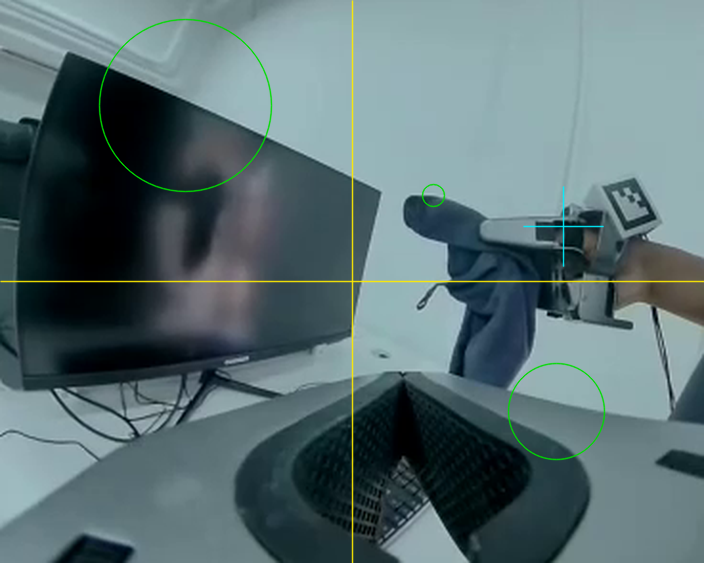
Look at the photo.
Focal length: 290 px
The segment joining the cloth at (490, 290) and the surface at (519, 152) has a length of 0.766 metres.
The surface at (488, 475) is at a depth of 0.067 metres.
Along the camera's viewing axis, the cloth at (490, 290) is 0.287 metres out.
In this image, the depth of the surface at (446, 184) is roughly 0.940 metres.
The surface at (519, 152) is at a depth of 0.782 metres.
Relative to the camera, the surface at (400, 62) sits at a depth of 1.063 metres.
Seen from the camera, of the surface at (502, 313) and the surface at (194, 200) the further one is the surface at (194, 200).
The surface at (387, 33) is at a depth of 1.113 metres.
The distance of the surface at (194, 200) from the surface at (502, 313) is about 0.392 metres.
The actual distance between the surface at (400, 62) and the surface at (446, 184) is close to 0.677 metres.
